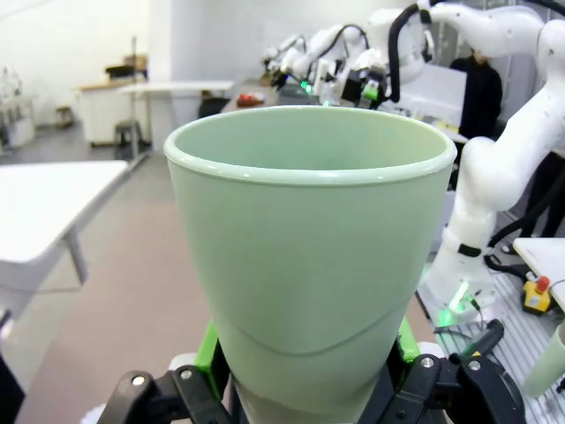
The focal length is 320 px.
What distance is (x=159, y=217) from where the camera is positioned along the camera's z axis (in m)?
0.707

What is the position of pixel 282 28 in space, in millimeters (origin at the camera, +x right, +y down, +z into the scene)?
(13, -2617, 3965)

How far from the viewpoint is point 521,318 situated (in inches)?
25.68

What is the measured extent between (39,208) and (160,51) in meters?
2.936

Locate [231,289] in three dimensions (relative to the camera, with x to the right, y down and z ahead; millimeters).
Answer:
(-12, 17, 73)

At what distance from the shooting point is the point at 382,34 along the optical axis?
56.2cm

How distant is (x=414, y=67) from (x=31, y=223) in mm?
999

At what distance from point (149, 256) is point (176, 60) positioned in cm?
332.1

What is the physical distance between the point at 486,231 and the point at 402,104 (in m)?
1.640

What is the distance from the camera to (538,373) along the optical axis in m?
0.442

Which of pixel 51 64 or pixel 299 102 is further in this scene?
pixel 51 64

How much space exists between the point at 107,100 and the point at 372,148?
13.406ft

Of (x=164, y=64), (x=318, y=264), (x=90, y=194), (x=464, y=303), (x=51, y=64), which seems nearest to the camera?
(x=318, y=264)

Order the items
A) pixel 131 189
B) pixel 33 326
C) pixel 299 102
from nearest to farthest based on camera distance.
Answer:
pixel 33 326 < pixel 299 102 < pixel 131 189

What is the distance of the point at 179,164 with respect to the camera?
0.063 metres

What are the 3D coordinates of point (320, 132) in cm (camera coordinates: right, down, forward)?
(1.4, -3.1, 11.6)

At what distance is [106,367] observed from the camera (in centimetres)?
36.1

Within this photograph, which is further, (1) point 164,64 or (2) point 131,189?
(1) point 164,64

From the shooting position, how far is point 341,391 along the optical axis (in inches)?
3.68

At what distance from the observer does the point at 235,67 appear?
425.6 centimetres

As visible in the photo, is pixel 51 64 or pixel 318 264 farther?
pixel 51 64

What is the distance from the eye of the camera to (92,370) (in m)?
0.352

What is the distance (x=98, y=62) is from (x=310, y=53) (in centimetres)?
374.0
